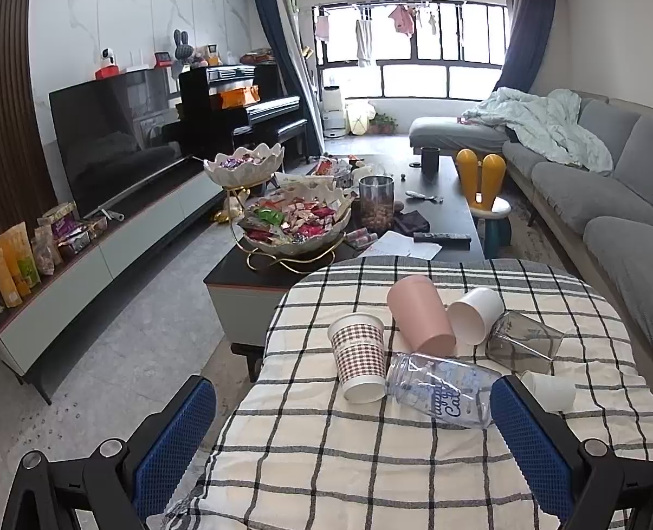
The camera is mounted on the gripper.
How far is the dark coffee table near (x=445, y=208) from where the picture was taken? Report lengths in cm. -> Roughly 104.5 centimetres.
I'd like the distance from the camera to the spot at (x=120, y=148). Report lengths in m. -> 1.618 metres.
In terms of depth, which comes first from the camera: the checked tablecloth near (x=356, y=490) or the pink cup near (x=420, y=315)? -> The checked tablecloth, I think.
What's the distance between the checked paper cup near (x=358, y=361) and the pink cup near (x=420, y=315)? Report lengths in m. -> I'd say 0.106 metres.
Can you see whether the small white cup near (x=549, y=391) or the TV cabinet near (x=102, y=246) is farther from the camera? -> The TV cabinet is the more distant one.
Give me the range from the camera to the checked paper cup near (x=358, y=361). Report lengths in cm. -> Depth: 35.8 centimetres.
